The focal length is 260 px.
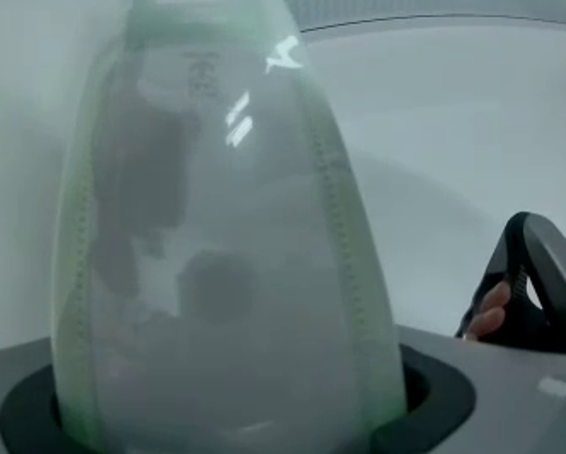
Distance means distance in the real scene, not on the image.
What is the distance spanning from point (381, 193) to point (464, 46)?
47.3 cm

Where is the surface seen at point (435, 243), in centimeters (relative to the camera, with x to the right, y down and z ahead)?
(37.5, 4.5, 59.7)

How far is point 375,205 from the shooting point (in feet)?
2.079

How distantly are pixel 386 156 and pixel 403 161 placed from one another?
0.049m

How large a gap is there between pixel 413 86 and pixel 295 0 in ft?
1.368

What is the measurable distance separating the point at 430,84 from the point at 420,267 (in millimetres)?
515

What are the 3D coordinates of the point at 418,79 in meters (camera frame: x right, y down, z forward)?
(0.392, -0.403, 0.619)

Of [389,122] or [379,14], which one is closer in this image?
[379,14]

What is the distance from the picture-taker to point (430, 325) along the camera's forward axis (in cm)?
55.6

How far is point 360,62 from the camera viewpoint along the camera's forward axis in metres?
0.556

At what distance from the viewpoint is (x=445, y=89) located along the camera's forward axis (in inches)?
25.98

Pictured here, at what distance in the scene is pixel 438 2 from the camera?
428 mm

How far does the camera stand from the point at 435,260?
58.8 cm

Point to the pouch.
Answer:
[205, 243]

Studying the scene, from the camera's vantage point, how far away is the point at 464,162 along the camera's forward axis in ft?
2.073

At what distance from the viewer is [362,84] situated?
0.618 m
